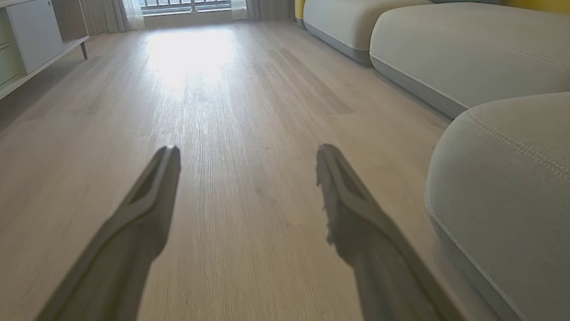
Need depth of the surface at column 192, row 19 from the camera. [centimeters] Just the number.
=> 338
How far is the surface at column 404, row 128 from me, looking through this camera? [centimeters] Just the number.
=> 133
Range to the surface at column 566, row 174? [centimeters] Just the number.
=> 47
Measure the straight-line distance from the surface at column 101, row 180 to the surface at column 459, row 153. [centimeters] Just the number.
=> 99
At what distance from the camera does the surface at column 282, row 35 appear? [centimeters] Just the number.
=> 279
